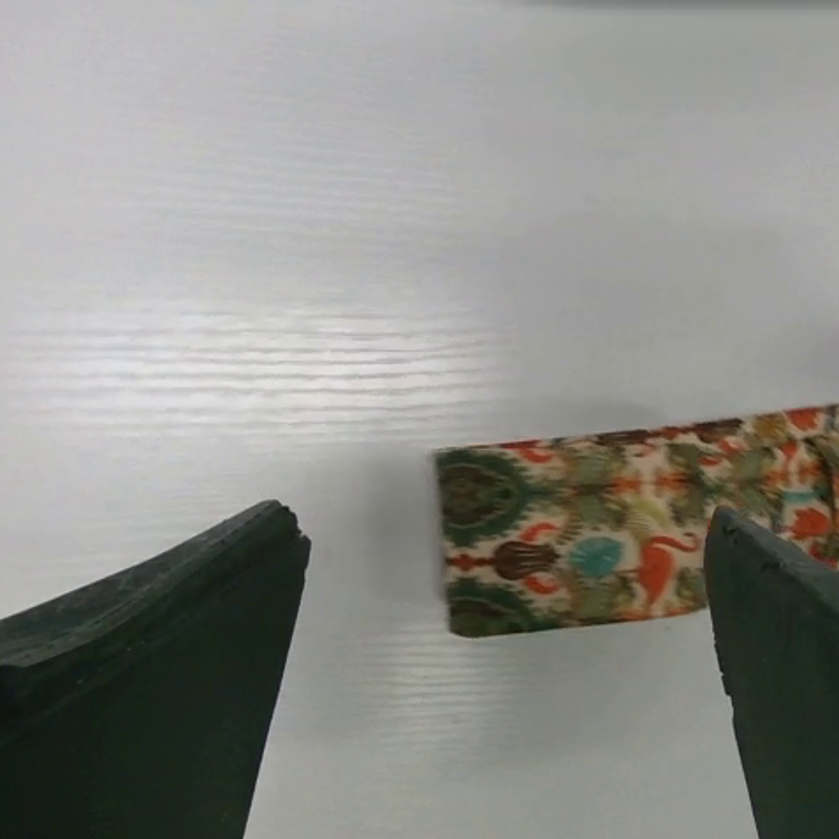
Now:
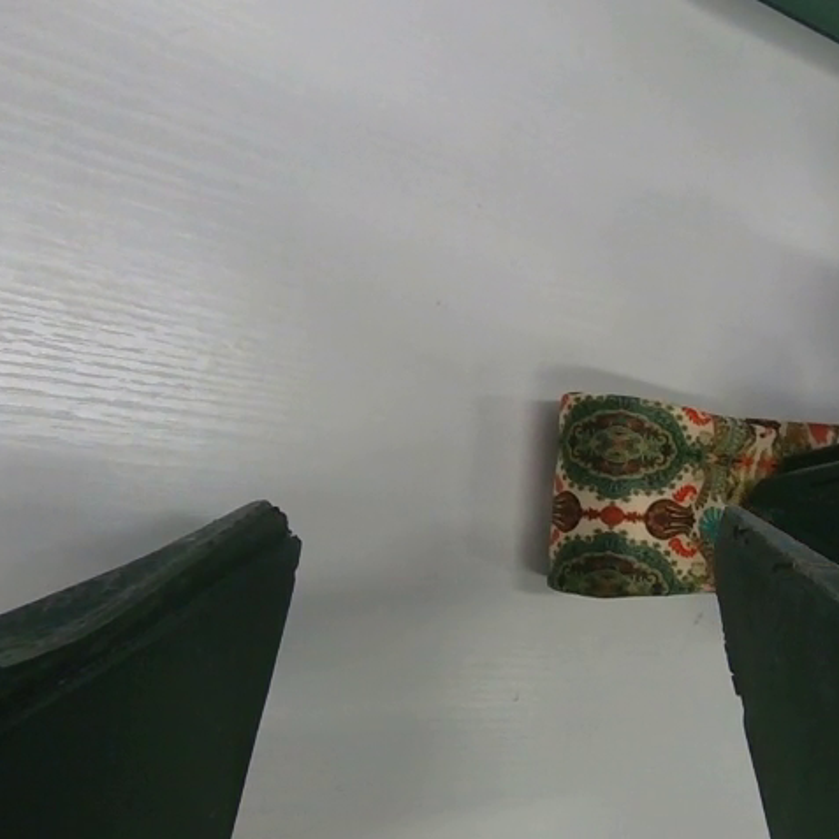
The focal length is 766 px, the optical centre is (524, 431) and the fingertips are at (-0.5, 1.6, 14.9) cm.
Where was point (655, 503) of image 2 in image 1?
[501, 547]
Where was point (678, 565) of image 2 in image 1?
[535, 603]
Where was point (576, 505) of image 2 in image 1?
[445, 553]
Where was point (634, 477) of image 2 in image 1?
[477, 524]
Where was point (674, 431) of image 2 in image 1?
[513, 474]
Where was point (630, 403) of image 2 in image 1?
[466, 456]
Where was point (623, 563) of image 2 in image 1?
[480, 605]
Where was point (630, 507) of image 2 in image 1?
[478, 553]
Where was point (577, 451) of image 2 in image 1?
[442, 504]
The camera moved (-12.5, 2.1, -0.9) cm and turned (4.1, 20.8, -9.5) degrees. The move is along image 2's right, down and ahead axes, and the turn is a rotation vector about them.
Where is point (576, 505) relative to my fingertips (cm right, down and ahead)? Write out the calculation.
Same point in image 1: (445, 553)
Lens distortion: small
With the camera's turn undone = (445, 553) rotated by (-4.1, -20.8, 9.5) degrees = (109, 586)
Disparity in x = 109 − 576 = -467 px
Pixels from centre = 109 − 524 = -415 px
Depth = (focal length × move right − pixels from centre × move ahead) / disparity = (766 × (-12.5) − (-415) × (-0.9)) / (-467) = (-9575 − 373.5) / (-467) = -9948.5 / (-467) = 21.3 cm
Right of the camera = (x − centre x) × depth / focal length = (576 − 524) × 21.3 / 766 = 1.4 cm
Down from the camera = (y − centre y) × depth / focal length = (505 − 431) × 21.3 / 766 = 2.1 cm
Offset = (right, down, depth) − fingertips = (1.4, 2.1, 21.3) − (-0.5, 1.6, 14.9) = (1.9, 0.5, 6.4) cm
Between the fingers? no
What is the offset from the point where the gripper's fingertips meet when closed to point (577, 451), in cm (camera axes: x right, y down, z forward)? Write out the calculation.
Same point in image 1: (442, 504)
Lens distortion: small
With the camera's turn undone = (442, 504) rotated by (-4.1, -20.8, 9.5) degrees = (116, 530)
Disparity in x = 116 − 577 = -461 px
Pixels from centre = 116 − 524 = -408 px
Depth = (focal length × move right − pixels from centre × move ahead) / disparity = (766 × (-12.5) − (-408) × (-0.9)) / (-461) = (-9575 − 367.2) / (-461) = -9942.2 / (-461) = 21.6 cm
Right of the camera = (x − centre x) × depth / focal length = (577 − 524) × 21.6 / 766 = 1.5 cm
Down from the camera = (y − centre y) × depth / focal length = (451 − 431) × 21.6 / 766 = 0.6 cm
Offset = (right, down, depth) − fingertips = (1.5, 0.6, 21.6) − (-0.5, 1.6, 14.9) = (2.0, -1.0, 6.7) cm
Between the fingers? no
